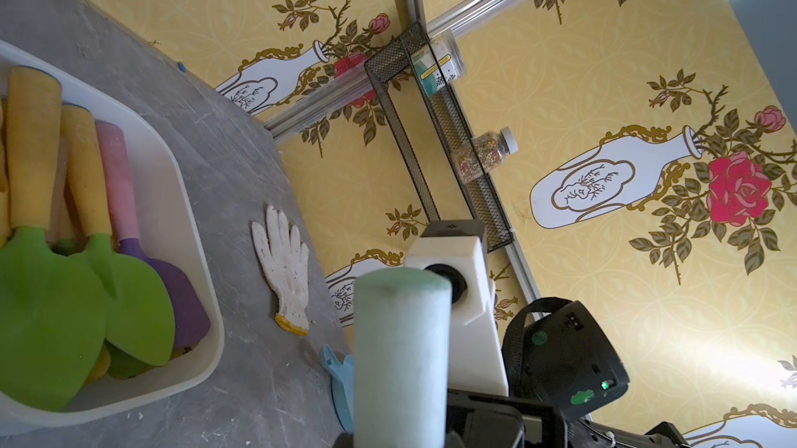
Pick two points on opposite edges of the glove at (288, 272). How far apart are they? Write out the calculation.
Actual span ~ 22.9 cm
Endpoints: (269, 206), (306, 334)
Span in pixels = sqrt((306 - 269)**2 + (334 - 206)**2) = 133 px
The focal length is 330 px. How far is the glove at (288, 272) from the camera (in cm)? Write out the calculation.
Depth = focal length * actual span / span in pixels = 330 * 22.9 / 133 = 56.8 cm
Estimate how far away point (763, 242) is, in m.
0.602
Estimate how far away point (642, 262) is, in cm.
64.7
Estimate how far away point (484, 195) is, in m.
0.662
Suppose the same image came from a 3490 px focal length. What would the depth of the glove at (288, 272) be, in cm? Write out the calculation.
Depth = focal length * actual span / span in pixels = 3490 * 22.9 / 133 = 600.9 cm
